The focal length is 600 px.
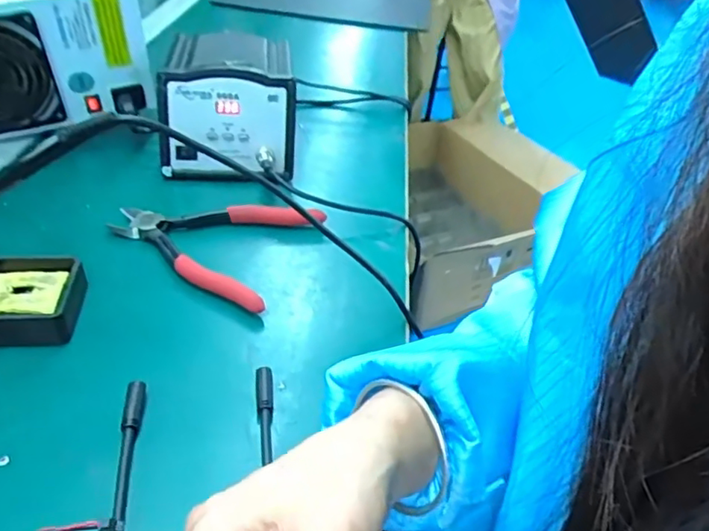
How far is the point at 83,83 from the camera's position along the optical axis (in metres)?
0.622

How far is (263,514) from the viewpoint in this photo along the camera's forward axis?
227 mm

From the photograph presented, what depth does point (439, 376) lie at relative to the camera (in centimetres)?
26.9

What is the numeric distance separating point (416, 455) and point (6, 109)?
1.827 ft

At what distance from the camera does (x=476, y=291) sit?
5.212ft

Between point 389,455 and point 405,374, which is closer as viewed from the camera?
point 389,455

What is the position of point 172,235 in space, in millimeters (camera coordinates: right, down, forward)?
(-158, -26, 518)

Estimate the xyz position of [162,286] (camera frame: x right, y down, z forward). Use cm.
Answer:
(-15.1, 1.7, 47.2)

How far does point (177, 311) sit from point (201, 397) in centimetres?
8.6

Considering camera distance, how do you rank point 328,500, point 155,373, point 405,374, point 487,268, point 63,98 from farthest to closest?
point 487,268 → point 63,98 → point 155,373 → point 405,374 → point 328,500

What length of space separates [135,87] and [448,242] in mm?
1396

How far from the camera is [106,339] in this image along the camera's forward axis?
42.8cm

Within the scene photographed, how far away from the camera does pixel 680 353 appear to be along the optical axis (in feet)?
0.470

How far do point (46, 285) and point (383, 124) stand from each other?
474mm

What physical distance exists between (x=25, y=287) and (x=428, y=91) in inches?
89.86

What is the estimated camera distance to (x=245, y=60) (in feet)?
2.343

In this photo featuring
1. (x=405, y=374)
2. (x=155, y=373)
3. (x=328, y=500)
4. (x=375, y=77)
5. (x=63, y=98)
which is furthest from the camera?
(x=375, y=77)

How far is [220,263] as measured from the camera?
49.7cm

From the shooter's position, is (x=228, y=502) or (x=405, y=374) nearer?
(x=228, y=502)

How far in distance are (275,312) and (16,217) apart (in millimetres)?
233

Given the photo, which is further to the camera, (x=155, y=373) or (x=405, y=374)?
(x=155, y=373)

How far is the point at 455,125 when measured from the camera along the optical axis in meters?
2.322

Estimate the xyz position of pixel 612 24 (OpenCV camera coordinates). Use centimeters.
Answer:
(111.2, -103.8, 258.4)
